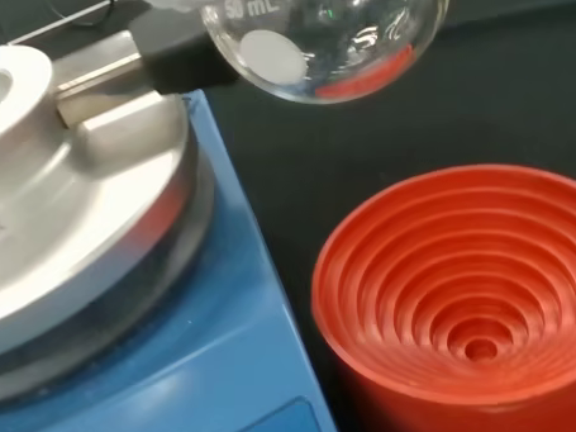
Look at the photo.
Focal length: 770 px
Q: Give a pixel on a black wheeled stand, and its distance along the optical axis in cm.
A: I can't tell, because I don't see any black wheeled stand.
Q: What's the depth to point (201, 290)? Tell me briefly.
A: Looks like 23.7 cm.
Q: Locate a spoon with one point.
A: I can't answer that: there isn't a spoon in the photo.
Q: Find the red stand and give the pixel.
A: (482, 324)
